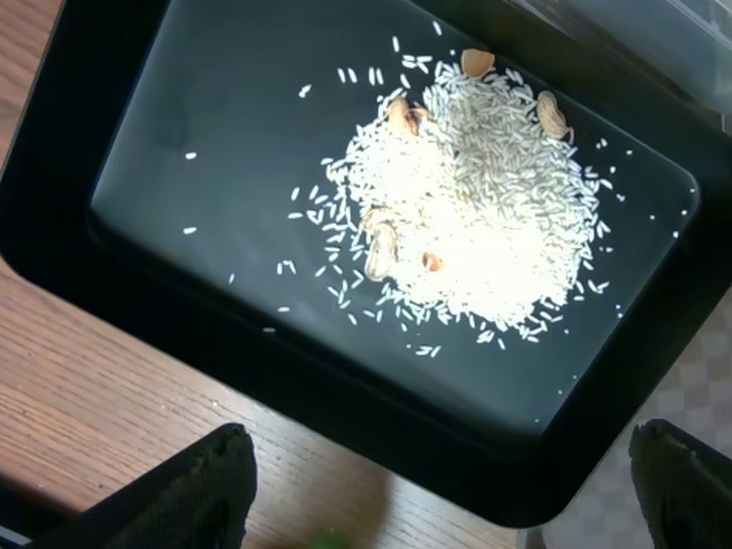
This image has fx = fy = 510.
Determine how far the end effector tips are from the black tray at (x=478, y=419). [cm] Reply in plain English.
Close to 16.7 centimetres.
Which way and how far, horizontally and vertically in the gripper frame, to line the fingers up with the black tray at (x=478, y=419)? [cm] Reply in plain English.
Move the gripper 2.0 centimetres to the right and 10.8 centimetres down.
